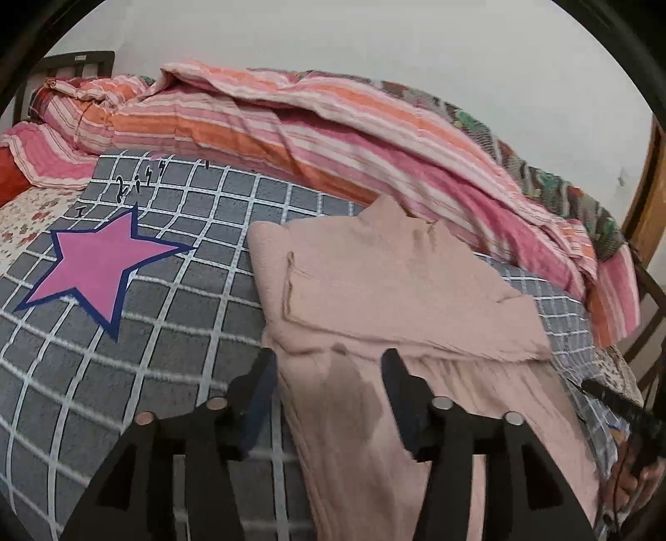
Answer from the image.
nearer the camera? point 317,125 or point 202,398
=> point 202,398
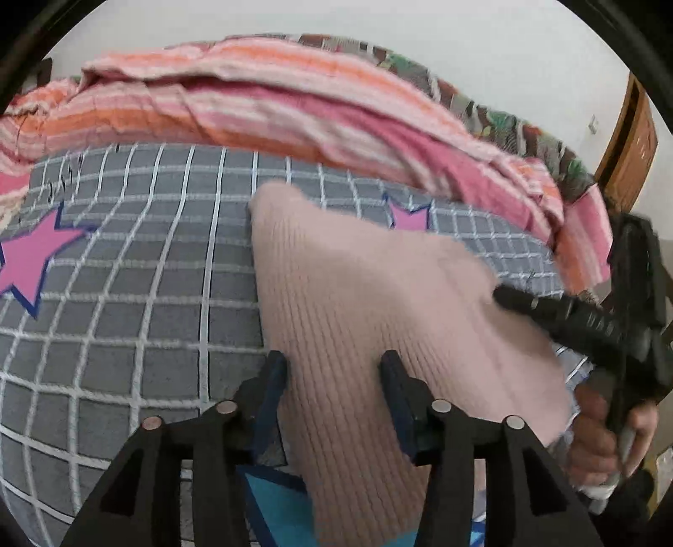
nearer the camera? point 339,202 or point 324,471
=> point 324,471
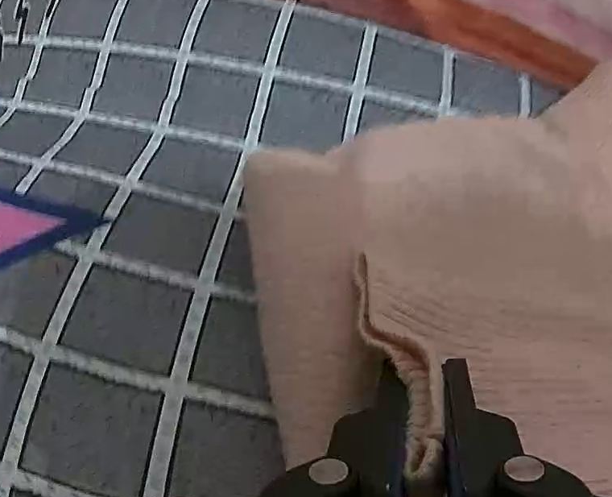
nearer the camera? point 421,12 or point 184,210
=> point 184,210
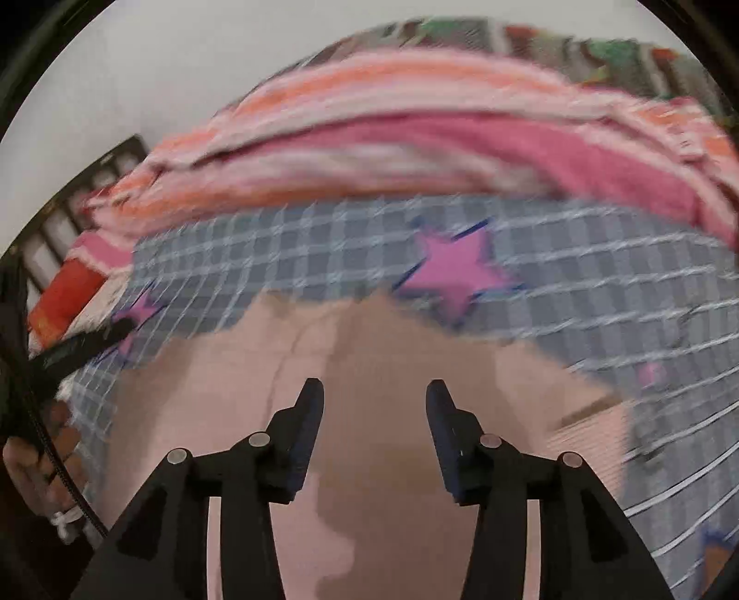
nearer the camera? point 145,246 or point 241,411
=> point 241,411
